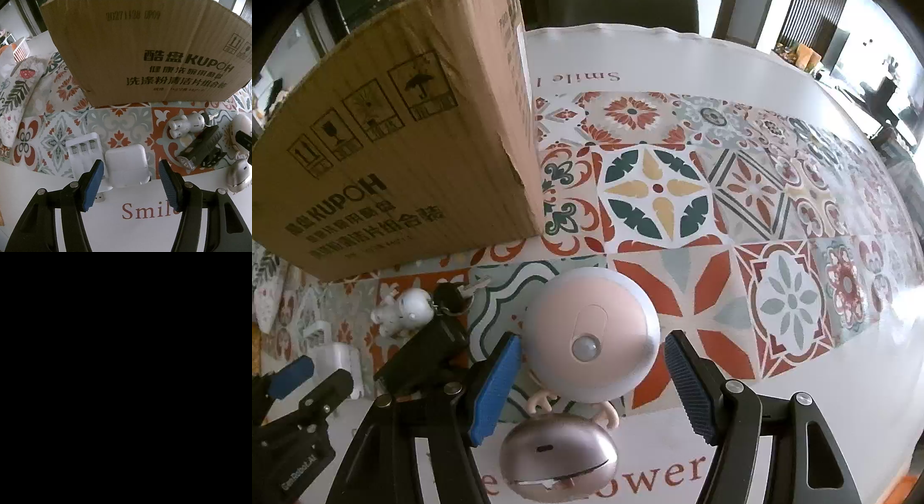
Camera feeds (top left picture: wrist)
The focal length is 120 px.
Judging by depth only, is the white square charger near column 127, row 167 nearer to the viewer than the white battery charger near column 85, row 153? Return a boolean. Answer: True
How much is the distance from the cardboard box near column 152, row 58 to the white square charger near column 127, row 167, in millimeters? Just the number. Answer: 105
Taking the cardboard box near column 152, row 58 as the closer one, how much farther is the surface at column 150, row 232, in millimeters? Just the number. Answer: 26
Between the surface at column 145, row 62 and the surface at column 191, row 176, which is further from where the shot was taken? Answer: surface at column 191, row 176
